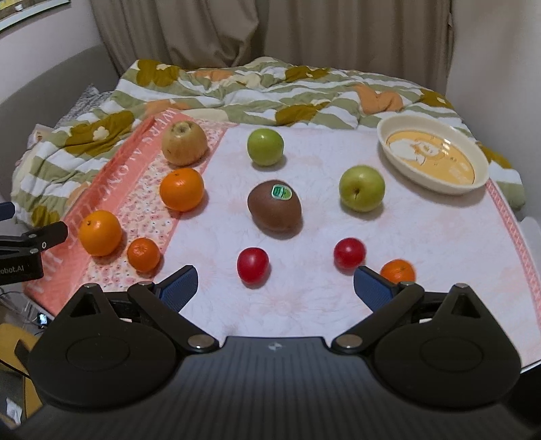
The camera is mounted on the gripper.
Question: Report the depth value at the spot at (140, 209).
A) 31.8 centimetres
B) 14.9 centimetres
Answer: A) 31.8 centimetres

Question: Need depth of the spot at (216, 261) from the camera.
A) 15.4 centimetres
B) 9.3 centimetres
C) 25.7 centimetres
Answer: C) 25.7 centimetres

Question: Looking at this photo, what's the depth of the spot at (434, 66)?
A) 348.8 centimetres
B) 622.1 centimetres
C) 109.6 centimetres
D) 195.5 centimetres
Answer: C) 109.6 centimetres

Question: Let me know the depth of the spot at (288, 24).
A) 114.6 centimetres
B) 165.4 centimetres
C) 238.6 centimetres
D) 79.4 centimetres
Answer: A) 114.6 centimetres

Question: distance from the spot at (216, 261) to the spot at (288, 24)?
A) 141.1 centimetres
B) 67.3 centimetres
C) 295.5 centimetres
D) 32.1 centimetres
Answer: A) 141.1 centimetres

